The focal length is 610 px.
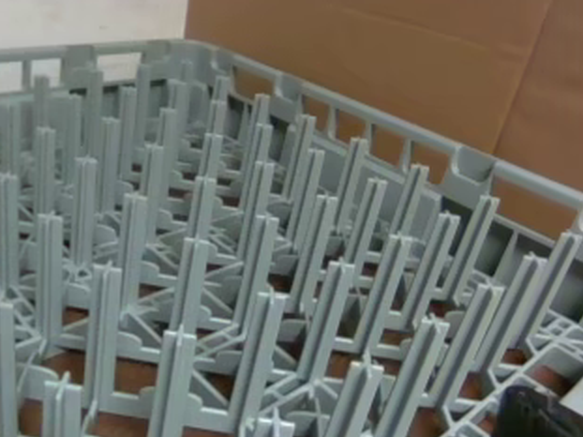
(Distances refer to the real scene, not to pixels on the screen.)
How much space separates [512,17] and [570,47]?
0.157ft

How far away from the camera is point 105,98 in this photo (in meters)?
0.57

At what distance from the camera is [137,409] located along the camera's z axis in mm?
291

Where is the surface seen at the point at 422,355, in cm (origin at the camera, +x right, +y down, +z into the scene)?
(5.9, 6.4, 29.8)

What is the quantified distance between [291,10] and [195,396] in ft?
1.46

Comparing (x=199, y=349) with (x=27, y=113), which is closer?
(x=199, y=349)

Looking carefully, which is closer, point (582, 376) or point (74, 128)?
point (582, 376)

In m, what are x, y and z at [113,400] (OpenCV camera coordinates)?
(-0.087, 0.090, 0.288)

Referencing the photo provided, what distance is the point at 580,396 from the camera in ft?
1.20

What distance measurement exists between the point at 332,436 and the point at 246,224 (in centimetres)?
22.5

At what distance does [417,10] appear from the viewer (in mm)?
536

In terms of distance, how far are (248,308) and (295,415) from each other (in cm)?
8.4

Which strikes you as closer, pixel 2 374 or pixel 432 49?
pixel 2 374

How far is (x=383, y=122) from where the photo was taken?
1.768ft

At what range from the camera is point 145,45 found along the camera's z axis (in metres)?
0.60

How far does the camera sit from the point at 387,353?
1.260ft

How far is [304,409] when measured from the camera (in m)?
0.32

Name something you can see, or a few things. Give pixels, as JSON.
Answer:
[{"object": "rack", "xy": [150, 259]}]
